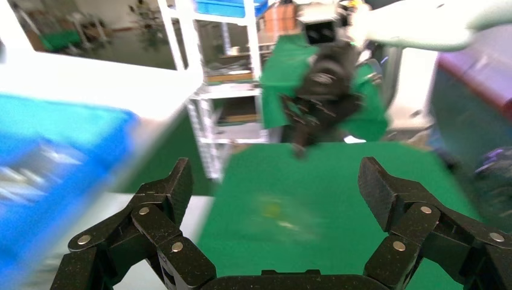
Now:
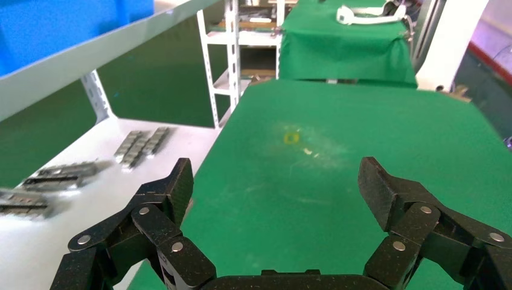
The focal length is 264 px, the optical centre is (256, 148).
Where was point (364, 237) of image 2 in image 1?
out of view
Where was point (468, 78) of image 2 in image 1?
[443, 96]
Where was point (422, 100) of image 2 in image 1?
[387, 152]
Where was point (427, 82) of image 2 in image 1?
[403, 109]
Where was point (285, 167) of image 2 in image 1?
[267, 241]
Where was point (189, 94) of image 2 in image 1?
[180, 141]
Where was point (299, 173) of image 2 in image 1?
[280, 247]
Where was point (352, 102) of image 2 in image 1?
[325, 162]
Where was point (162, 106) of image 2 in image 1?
[154, 157]
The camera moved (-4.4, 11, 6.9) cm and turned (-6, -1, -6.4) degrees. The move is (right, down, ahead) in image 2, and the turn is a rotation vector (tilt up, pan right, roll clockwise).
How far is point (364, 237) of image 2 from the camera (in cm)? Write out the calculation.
Match in image 1: out of view, so can't triangulate
Estimated depth ≈ 41.0 cm
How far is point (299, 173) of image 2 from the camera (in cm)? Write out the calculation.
Match in image 1: (280, 247)
Lens distortion: small
With the camera's turn undone = (280, 247) rotated by (6, 1, 6.4) degrees = (274, 219)
Disparity in y = 219 - 173 = 46 px
Pixels from centre = 219 - 148 = 71 px
Depth = (focal length · move down - pixels from centre · move ahead) / disparity = (264 · 11 - 71 · 6.9) / 46 = (2904 - 489.9) / 46 = 2414.1 / 46 = 52.5 cm
